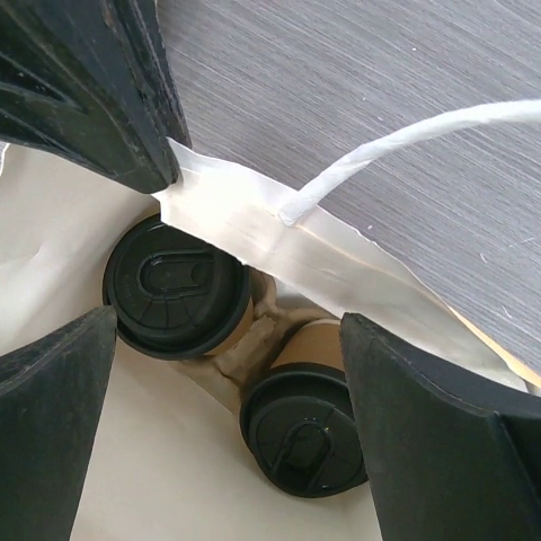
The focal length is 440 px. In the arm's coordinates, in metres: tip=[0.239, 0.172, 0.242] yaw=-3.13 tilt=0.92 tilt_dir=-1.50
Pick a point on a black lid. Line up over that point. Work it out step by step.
Black lid: pixel (178, 292)
Going straight down, the gripper lands at: (243, 309)
Gap right in the image ≈ -0.035 m
Gap up in the image ≈ 0.009 m
Image right, in the arm's axes = (cos(yaw), sin(yaw)) = (cos(-3.13), sin(-3.13)) = (-1.000, -0.012)
Image up, in the arm's axes = (-sin(yaw), cos(yaw)) = (0.012, -1.000)
Move = gap right * image right + gap up * image up = -0.035 * (-1.000, -0.012) + 0.009 * (0.012, -1.000) = (0.035, -0.009) m
New position = tip + move = (0.239, 0.172) + (0.035, -0.009) = (0.274, 0.163) m
Distance to move = sqrt(0.035^2 + (-0.009)^2) = 0.036 m
Already lined up (within 0.02 m)? 0.036 >= 0.02, so no
